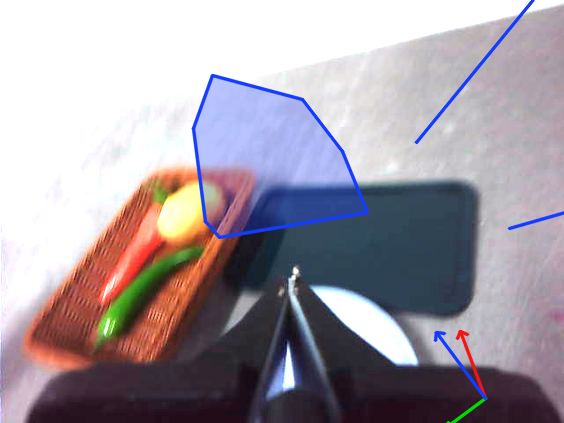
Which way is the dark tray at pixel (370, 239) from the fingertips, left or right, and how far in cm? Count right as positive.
9.0
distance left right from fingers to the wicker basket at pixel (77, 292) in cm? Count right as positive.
-25.5
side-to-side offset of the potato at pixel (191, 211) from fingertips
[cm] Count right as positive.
-11.8
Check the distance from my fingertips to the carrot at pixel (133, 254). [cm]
42.6
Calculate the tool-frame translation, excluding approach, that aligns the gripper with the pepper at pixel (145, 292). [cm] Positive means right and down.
(-16.8, 18.8)
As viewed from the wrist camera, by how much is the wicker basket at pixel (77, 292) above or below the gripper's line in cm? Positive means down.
19.6
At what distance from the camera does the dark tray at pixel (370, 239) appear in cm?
43.3
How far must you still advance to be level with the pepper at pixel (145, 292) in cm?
28.9
